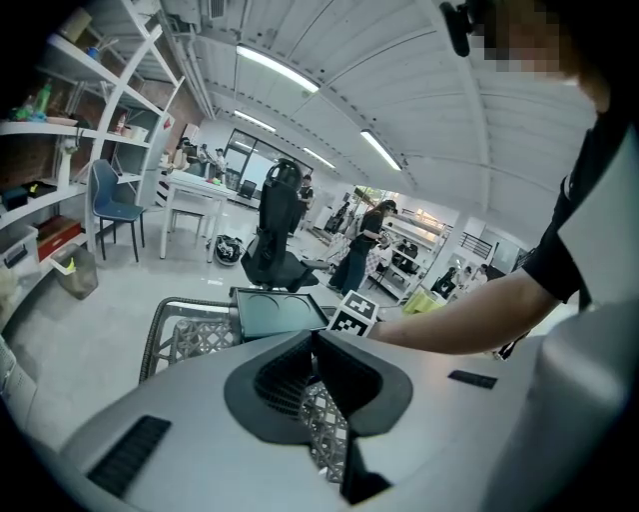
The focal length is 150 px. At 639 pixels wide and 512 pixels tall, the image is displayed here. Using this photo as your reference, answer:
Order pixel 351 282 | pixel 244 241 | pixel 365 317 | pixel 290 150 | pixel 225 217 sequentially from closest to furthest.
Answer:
1. pixel 365 317
2. pixel 351 282
3. pixel 244 241
4. pixel 225 217
5. pixel 290 150

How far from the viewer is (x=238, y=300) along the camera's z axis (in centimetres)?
33.0

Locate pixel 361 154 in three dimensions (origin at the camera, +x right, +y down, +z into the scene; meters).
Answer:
(1.263, -2.742, 3.534)

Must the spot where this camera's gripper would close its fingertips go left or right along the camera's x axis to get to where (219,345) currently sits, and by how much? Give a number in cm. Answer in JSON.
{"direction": "left", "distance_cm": 22.8}

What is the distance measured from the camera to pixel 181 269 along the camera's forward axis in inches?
46.97

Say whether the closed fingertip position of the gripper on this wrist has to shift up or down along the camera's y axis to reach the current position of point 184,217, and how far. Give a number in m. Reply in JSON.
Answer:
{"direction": "up", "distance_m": 0.722}

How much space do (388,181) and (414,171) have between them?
1237mm

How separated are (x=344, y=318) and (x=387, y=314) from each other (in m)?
2.57

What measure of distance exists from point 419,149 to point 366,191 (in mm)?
2672

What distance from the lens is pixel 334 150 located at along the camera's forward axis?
4026 millimetres

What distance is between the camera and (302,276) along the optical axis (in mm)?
1037

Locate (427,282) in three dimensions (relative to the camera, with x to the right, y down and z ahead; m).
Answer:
(2.588, 0.608, 2.978)

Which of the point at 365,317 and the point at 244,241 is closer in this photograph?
the point at 365,317

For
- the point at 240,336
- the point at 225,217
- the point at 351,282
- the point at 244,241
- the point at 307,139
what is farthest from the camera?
the point at 307,139

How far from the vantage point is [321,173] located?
5.09 meters

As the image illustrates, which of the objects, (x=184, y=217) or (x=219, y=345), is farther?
(x=184, y=217)

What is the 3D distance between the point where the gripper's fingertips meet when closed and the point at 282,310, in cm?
30.8

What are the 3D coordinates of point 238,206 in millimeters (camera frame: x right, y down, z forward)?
(-2528, -1631, 4529)

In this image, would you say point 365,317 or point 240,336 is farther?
point 240,336

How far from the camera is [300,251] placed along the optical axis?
337.1cm

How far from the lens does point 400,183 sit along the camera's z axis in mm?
3884

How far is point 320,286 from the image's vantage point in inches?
88.30

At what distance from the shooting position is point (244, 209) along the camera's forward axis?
453.4 cm

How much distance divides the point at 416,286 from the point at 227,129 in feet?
22.57

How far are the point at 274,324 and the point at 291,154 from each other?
19.267 ft

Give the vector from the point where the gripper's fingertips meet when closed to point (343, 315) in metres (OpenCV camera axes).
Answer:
(0.039, 0.043, 0.124)

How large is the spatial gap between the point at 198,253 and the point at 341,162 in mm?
4624
